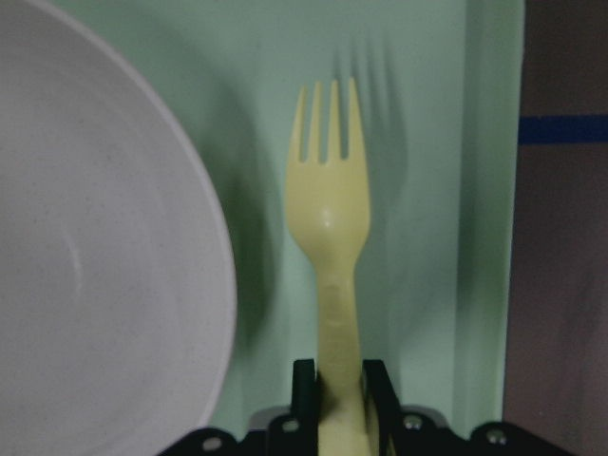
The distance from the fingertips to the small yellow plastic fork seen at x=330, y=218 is 6.2 centimetres.
